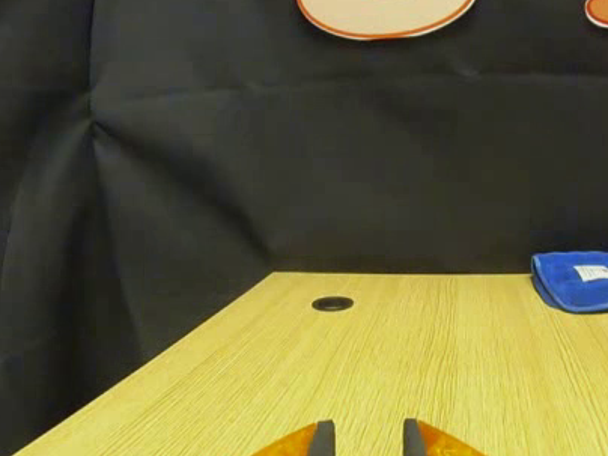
[request] Quick one: point (211, 402) nearer the lens than point (69, 369)?
[reply] Yes.
[request] Compare point (79, 205) with point (488, 420): which one is closer to the camera?
[reply] Point (488, 420).
[request] What distance is point (277, 304) from the camera at?
[reply] 66.4 centimetres.
[request] Give the 3D distance separating point (212, 188) and point (211, 402).
[reply] 44.2 centimetres.
[request] I need the actual distance from point (83, 267) to point (277, 304), not the on-screen one.
[reply] 30.7 centimetres.
[request] What's the distance from my viewpoint to point (212, 188)?
[reply] 75.7 centimetres.
